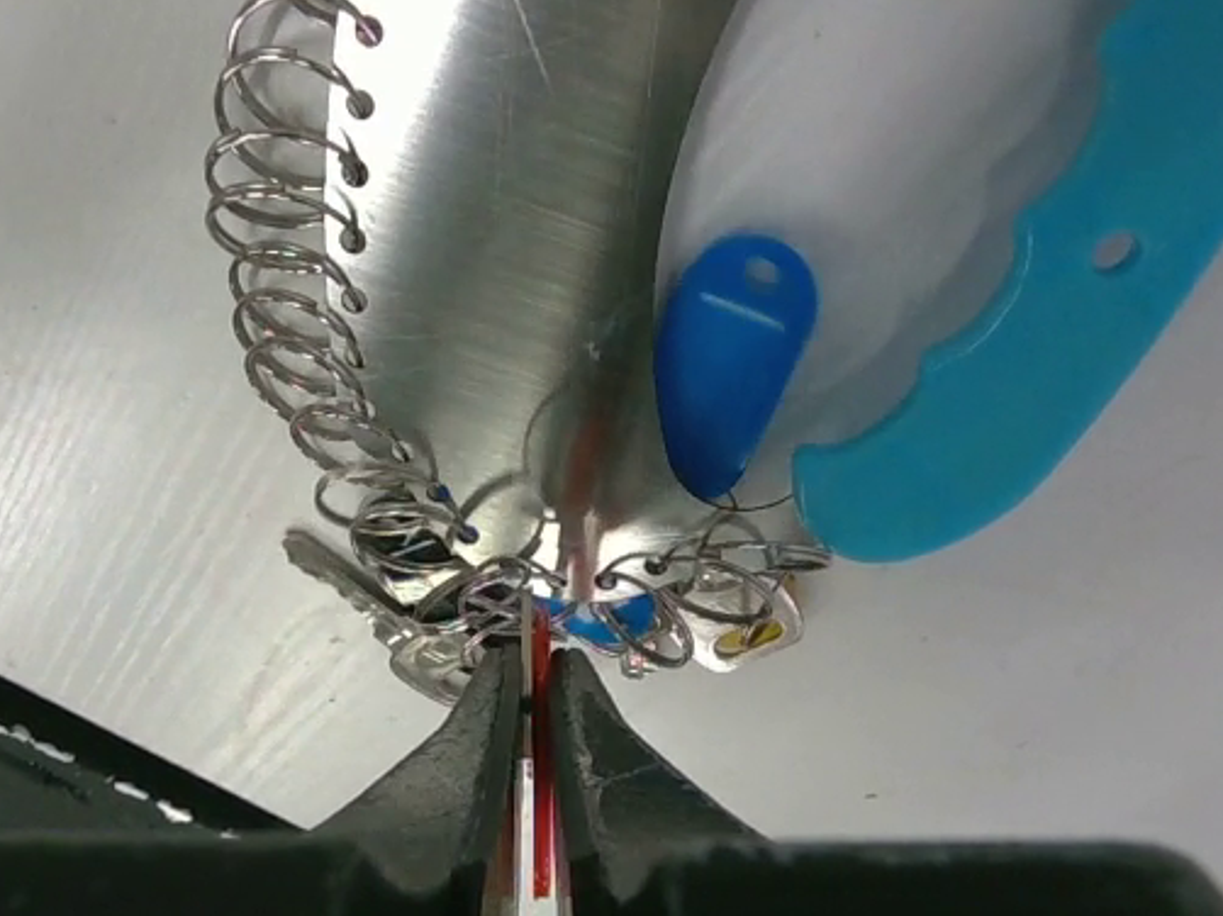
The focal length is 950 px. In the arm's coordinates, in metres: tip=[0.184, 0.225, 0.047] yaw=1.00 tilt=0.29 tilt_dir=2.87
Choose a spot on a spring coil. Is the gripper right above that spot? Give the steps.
Spring coil: pixel (271, 159)
Where the gripper would land: (556, 540)
Gap right in the image ≈ -0.045 m
Gap up in the image ≈ 0.066 m
Image right, in the arm's axes = (cos(yaw), sin(yaw)) = (cos(1.00), sin(1.00)) = (0.540, 0.841)
Image up, in the arm's axes = (-sin(yaw), cos(yaw)) = (-0.841, 0.540)
Move = gap right × image right + gap up × image up = -0.045 × (0.540, 0.841) + 0.066 × (-0.841, 0.540) = (-0.080, -0.002) m
Goal = tip + move = (0.184, 0.225) + (-0.080, -0.002) = (0.104, 0.223) m
Distance to move = √((-0.080)² + (-0.002)²) = 0.080 m
Lined up (within 0.02 m)? 0.080 ≥ 0.02, so no
